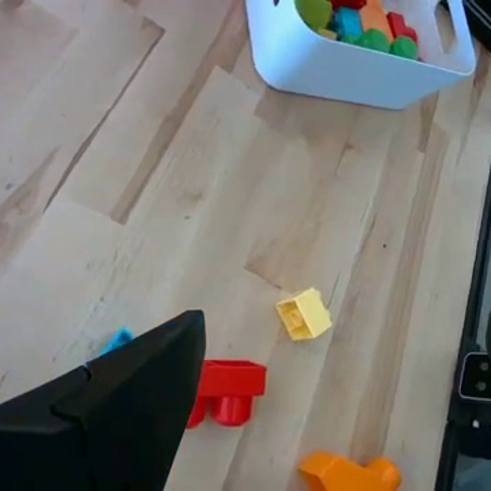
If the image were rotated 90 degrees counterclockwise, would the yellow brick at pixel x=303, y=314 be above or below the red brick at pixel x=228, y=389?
above
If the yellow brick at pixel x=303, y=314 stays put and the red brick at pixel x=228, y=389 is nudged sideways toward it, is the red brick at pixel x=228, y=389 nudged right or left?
right
